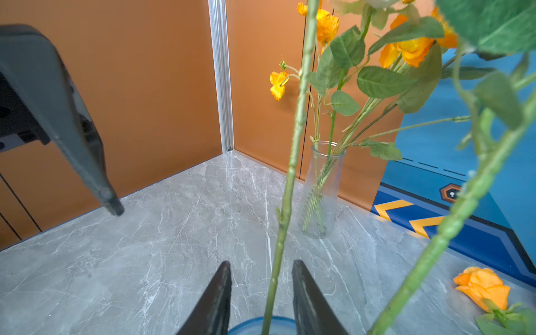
Question: From the wrist cam's point of view, where is the green flower stem at (300, 119) relative to the gripper's aim, horizontally and vertically?
Options: right by 0.022 m; down by 0.062 m | left by 0.022 m; up by 0.062 m | right by 0.022 m; up by 0.062 m | left by 0.022 m; down by 0.062 m
Answer: right by 0.022 m; up by 0.062 m

Question: How far ahead of the fingertips, along the approach axis, is the green flower stem at (300, 119)?
Options: 0.035 m | 0.010 m | 0.019 m
Answer: 0.035 m

